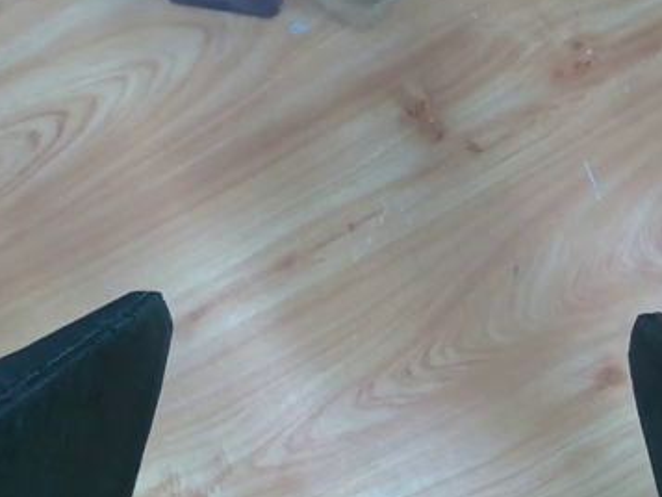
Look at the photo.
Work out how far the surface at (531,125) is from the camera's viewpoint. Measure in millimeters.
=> 417
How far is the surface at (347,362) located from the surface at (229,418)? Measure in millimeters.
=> 68
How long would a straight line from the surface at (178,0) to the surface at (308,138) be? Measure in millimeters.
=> 95
